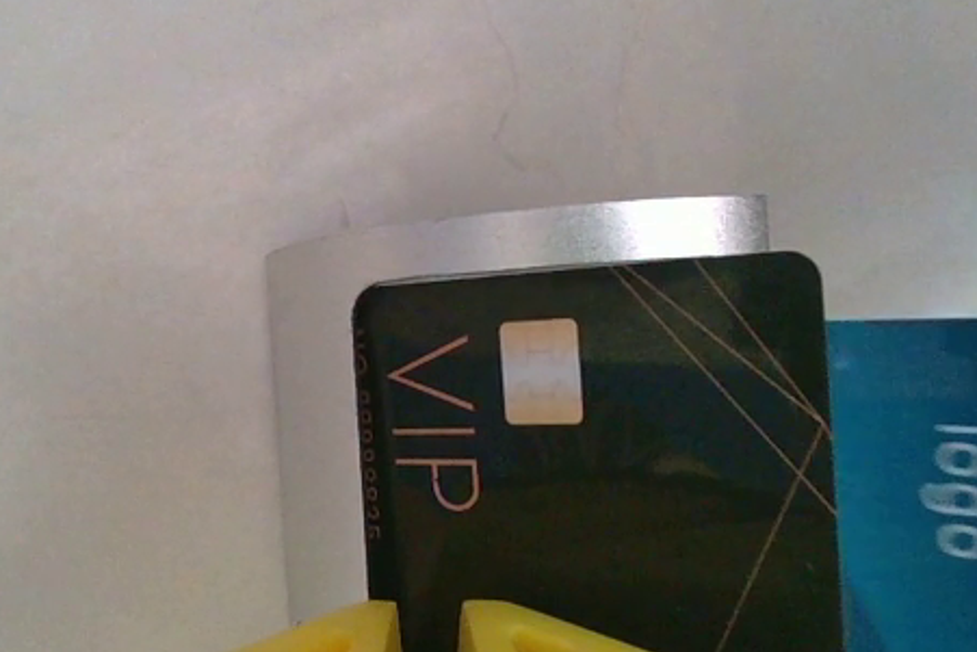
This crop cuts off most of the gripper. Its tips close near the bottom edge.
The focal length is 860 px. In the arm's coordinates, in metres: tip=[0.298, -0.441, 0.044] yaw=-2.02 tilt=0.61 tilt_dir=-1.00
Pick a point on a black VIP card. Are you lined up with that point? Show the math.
Black VIP card: pixel (631, 460)
Where the gripper would land if lowered straight down: (429, 642)
Offset right in the picture ≈ 0.015 m
Offset up in the picture ≈ 0.022 m
Picture right, in the arm's axes = (cos(yaw), sin(yaw)) = (cos(-2.02), sin(-2.02)) = (-0.434, -0.901)
Picture up, in the arm's axes = (-sin(yaw), cos(yaw)) = (0.901, -0.434)
Move = offset right × picture right + offset up × picture up = 0.015 × (-0.434, -0.901) + 0.022 × (0.901, -0.434) = (0.013, -0.023) m
New position = tip + move = (0.298, -0.441) + (0.013, -0.023) = (0.311, -0.464) m
Distance to move = √(0.013² + (-0.023)²) = 0.026 m
Lined up (within 0.02 m)? 0.026 ≥ 0.02, so no
